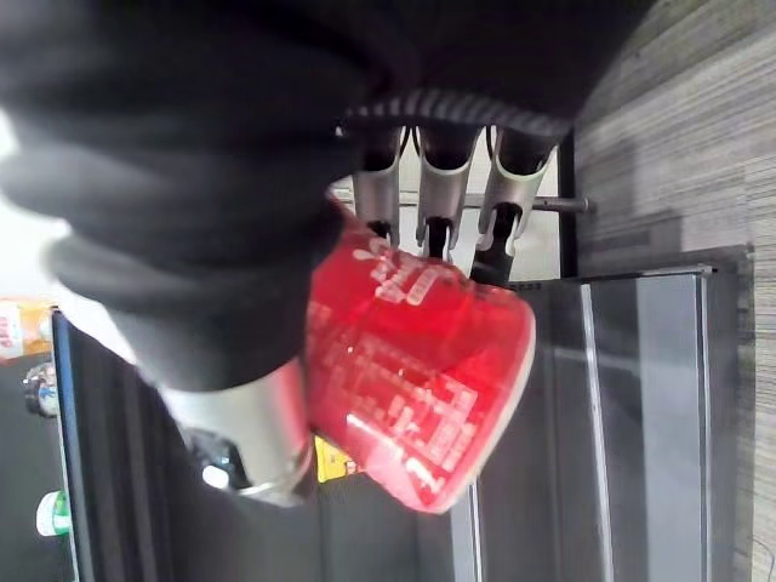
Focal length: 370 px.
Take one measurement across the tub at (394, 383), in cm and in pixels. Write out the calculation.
Real size ~ 5.8 cm
Opposite edges: (357, 463), (450, 266)
Size in pixels = sqrt((450 - 357)**2 + (463 - 266)**2) = 218 px
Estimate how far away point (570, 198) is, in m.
0.866
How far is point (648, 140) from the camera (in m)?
0.703
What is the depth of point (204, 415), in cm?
7.3
